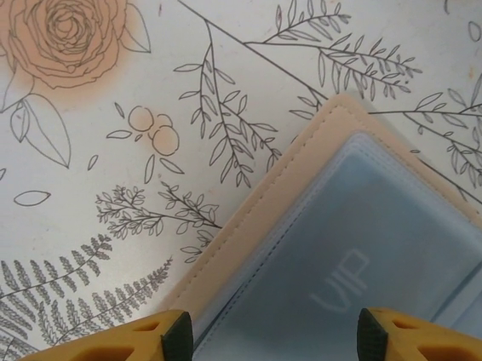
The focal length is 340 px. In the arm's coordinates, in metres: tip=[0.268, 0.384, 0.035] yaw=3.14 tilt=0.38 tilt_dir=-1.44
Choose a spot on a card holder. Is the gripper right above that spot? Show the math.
Card holder: pixel (349, 229)
Spot straight below the gripper: (277, 307)
Error right in the image: about 0.023 m
Error up in the image: about 0.025 m
Image right, in the arm's axes = (cos(yaw), sin(yaw)) = (cos(3.14), sin(3.14)) = (-1.000, 0.002)
Image up, in the arm's axes = (-sin(yaw), cos(yaw)) = (-0.002, -1.000)
Move = error right * image right + error up * image up = 0.023 * (-1.000, 0.002) + 0.025 * (-0.002, -1.000) = (-0.023, -0.025) m
Goal = tip + move = (0.268, 0.384) + (-0.023, -0.025) = (0.245, 0.359) m
Length of the move = sqrt((-0.023)^2 + (-0.025)^2) = 0.034 m
Lined up (within 0.02 m)? 0.034 >= 0.02, so no
